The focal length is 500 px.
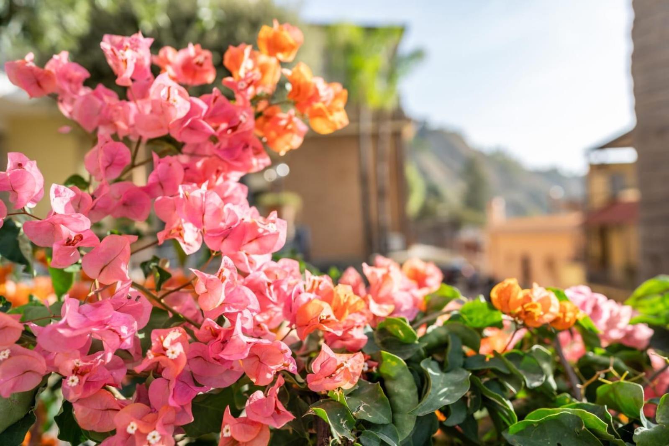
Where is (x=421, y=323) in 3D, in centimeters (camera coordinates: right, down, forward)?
(8, 9, 47)

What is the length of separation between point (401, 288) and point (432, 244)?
2511cm

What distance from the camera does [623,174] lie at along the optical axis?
17172 millimetres

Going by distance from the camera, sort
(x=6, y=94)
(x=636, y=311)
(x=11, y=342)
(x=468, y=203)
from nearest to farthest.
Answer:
(x=11, y=342) < (x=636, y=311) < (x=6, y=94) < (x=468, y=203)

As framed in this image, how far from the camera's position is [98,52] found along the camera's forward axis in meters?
4.35

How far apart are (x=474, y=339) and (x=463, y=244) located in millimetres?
26011

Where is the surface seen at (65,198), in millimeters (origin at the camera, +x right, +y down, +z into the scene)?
(-188, -17, 350)

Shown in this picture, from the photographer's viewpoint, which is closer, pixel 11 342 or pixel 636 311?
pixel 11 342

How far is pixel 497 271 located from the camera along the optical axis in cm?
2130

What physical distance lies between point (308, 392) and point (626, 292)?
1243 centimetres

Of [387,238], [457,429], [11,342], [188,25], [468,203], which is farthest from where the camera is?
[468,203]

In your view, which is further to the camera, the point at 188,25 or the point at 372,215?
the point at 372,215

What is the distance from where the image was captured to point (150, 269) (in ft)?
1.58

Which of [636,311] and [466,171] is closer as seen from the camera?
[636,311]

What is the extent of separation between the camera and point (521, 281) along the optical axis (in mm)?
18328

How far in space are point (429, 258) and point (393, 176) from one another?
4513mm

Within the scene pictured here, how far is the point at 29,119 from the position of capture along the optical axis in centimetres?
677

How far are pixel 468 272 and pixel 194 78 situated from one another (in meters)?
16.6

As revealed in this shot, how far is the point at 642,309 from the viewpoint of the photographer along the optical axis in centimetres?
59

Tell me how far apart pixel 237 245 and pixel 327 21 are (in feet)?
32.8

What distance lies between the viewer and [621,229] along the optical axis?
45.0ft

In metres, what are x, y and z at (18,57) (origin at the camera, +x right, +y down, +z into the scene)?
(-2.06, -1.08, 3.26)

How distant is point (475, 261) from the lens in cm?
2494
